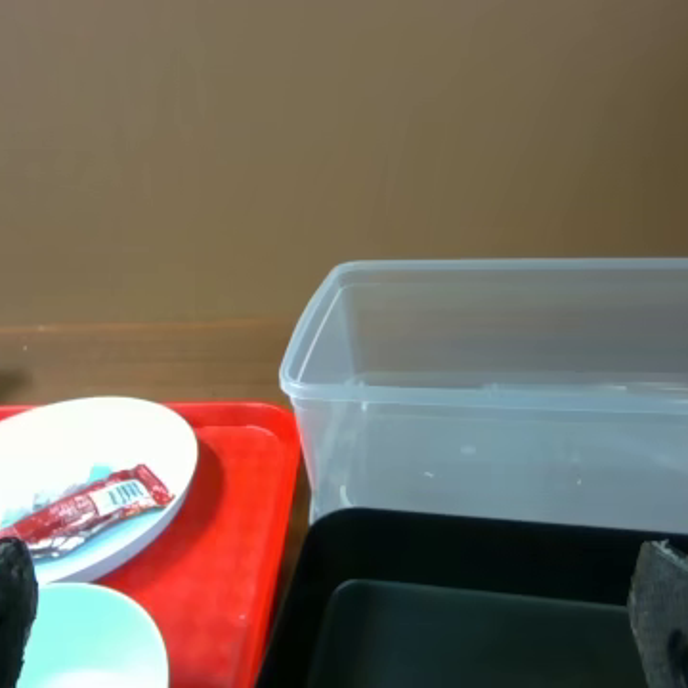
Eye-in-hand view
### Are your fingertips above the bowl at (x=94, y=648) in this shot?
Yes.

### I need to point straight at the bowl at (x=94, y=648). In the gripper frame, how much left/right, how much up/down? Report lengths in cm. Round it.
You'd move 10 cm left and 16 cm down.

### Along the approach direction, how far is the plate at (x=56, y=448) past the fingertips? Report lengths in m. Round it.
About 0.29 m, forward only.

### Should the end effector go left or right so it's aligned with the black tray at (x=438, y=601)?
Hmm, right.

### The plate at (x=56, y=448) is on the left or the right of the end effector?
Left, as far as I can tell.

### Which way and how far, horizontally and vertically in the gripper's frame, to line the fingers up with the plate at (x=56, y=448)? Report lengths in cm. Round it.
Shift 20 cm left and 18 cm down.

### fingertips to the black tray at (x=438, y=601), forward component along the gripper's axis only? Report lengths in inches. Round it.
Around 6 in to go.

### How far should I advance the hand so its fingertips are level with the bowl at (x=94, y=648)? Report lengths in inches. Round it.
Something like 4 in.

